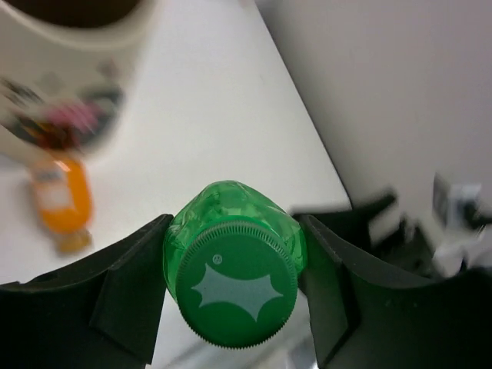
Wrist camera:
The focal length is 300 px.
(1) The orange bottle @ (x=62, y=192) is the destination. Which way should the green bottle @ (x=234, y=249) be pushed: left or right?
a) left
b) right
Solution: a
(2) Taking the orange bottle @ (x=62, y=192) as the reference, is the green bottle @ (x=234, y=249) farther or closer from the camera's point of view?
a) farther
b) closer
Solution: b
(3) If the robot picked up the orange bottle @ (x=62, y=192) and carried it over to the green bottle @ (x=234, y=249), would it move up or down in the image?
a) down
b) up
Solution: a
